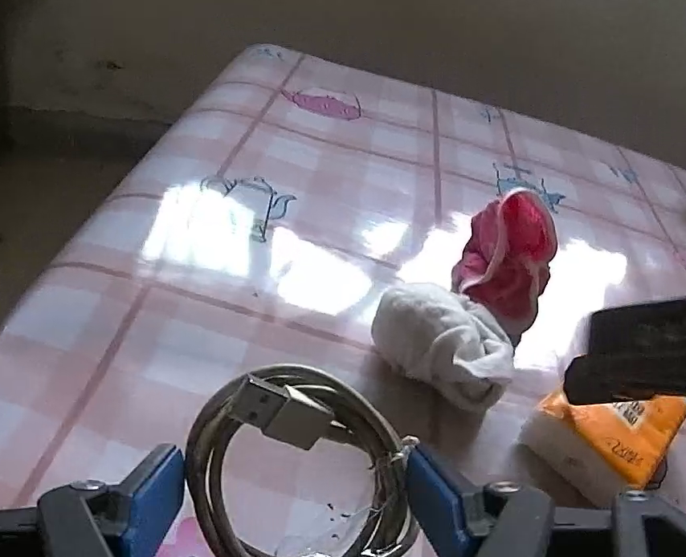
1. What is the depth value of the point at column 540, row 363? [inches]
10.6 inches.
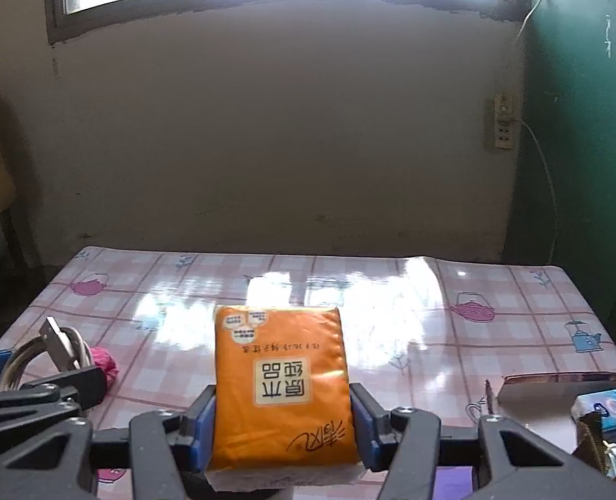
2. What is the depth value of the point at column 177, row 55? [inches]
38.7 inches.
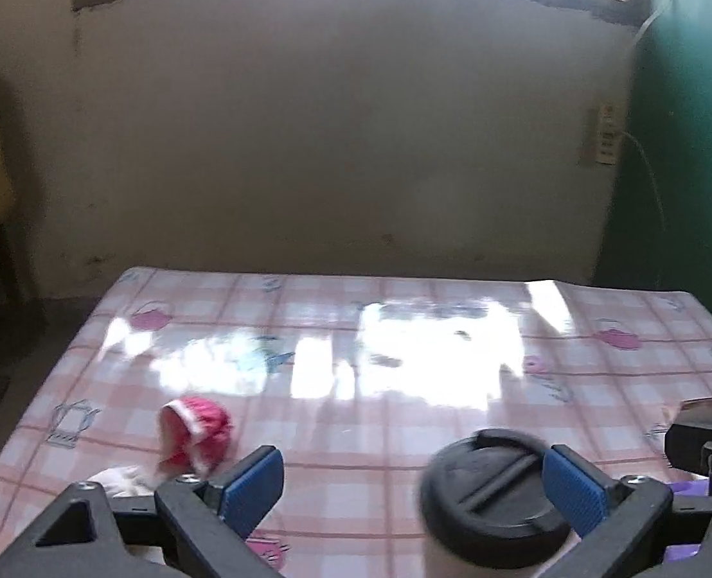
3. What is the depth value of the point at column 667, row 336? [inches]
20.6 inches.
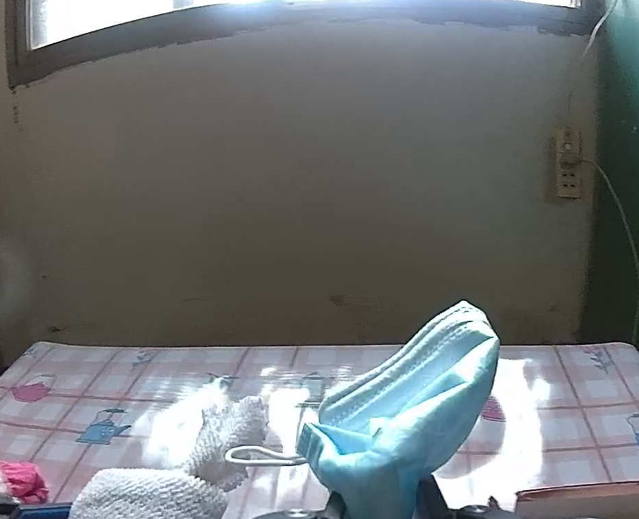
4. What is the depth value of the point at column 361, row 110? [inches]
42.2 inches.
